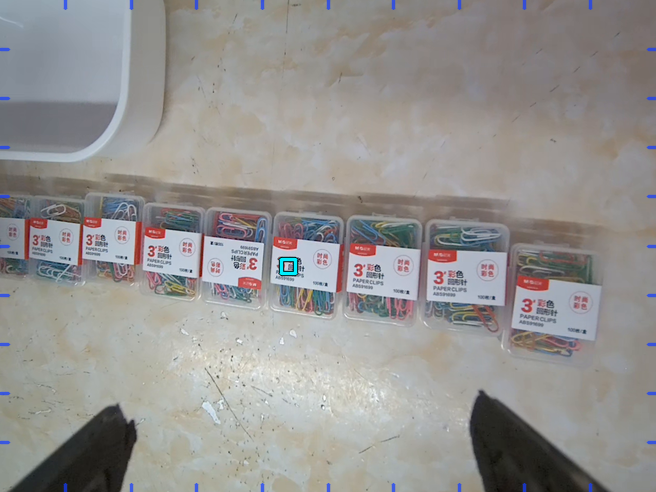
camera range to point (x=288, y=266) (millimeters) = 258
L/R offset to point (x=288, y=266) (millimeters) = left: 11
